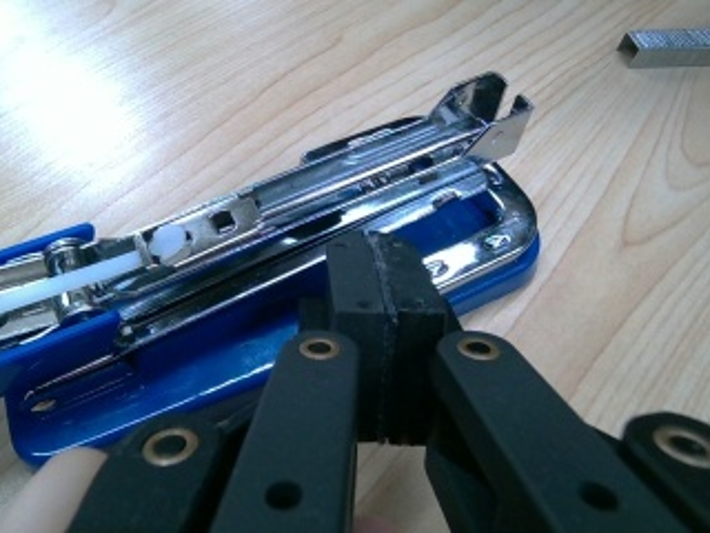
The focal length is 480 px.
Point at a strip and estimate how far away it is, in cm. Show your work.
Position in the image: (675, 47)
Endpoints: (675, 31), (676, 66)
Size in pixels = √((676 − 675)² + (66 − 31)²) = 35 px
Physical size ≈ 1.3 cm
Depth = focal length × physical size ÷ size in pixels = 480 × 1.3 ÷ 35 = 17.8 cm
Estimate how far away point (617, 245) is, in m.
0.136
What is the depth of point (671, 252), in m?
0.134
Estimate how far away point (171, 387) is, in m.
0.102
